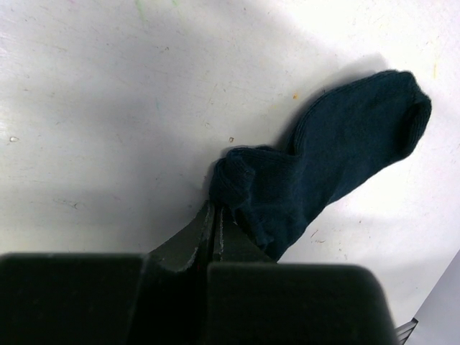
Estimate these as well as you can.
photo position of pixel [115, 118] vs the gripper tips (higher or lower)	higher
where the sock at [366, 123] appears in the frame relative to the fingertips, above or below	above
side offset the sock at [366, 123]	10 centimetres to the right
